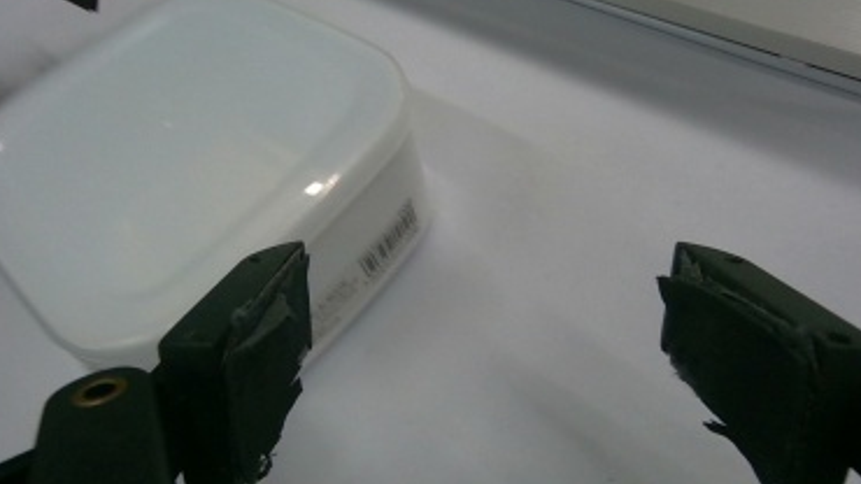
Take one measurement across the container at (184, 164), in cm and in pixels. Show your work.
Actual size ≈ 11.9 cm
Edge pixels: (43, 317), (391, 60)
Size in the image = √((391 - 43)² + (317 - 60)²) = 433 px
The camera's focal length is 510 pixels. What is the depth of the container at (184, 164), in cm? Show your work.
Depth = focal length × actual size / size in the image = 510 × 11.9 / 433 = 14.0 cm
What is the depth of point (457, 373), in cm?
16.3
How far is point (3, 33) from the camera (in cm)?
32.4
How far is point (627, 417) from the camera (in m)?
0.147
